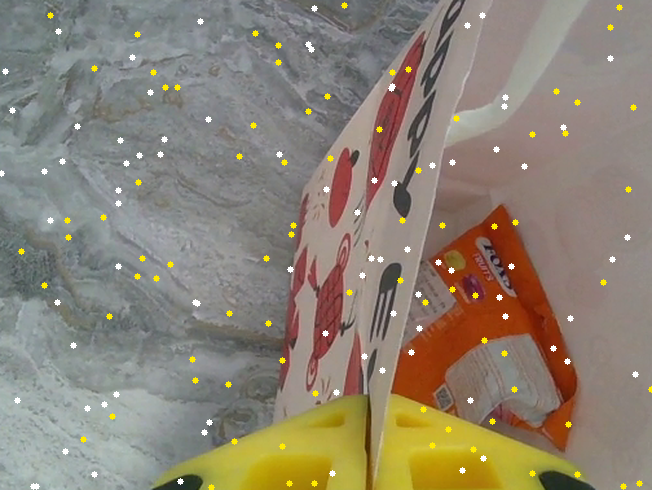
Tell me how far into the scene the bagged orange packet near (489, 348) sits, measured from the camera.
Around 0.260 metres
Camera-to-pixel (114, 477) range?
Around 0.295 metres
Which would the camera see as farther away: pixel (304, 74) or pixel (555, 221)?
Pixel (304, 74)
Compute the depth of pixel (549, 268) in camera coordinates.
Around 0.266 metres
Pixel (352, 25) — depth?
Around 0.379 metres
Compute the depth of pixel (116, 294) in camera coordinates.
Around 0.315 metres
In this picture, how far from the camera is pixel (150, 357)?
Around 0.311 metres
